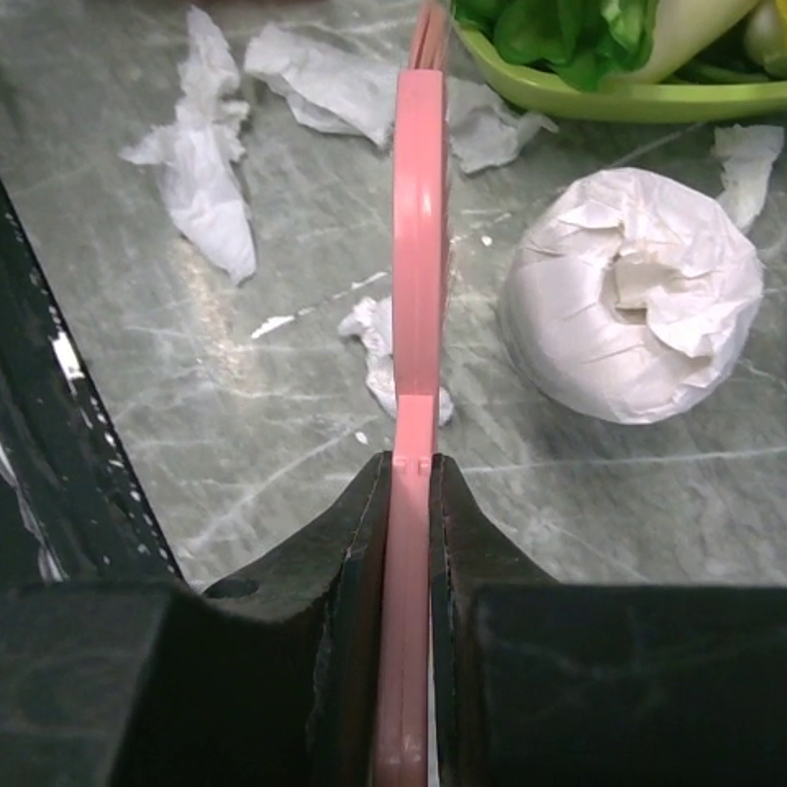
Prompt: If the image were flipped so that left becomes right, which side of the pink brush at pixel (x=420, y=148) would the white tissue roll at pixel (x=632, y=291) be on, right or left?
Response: Left.

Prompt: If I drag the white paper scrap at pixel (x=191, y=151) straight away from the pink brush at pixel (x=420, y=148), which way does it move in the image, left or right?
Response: Left.

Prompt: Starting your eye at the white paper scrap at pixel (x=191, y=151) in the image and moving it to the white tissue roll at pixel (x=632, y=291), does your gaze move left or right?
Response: Right.

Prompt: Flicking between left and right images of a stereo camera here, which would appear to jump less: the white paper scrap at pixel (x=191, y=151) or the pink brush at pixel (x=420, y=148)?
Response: The white paper scrap.

